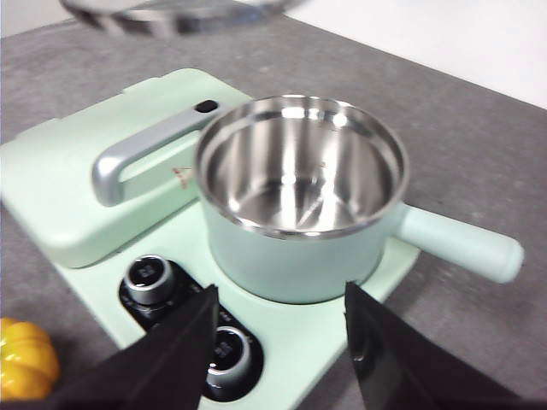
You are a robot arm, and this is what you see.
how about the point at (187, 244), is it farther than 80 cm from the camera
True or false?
False

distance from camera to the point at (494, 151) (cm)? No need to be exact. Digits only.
51

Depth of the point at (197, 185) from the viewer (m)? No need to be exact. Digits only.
0.27

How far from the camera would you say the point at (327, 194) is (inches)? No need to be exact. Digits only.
14

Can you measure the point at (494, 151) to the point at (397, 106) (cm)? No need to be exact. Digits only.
15

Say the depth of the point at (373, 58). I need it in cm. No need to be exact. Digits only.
69

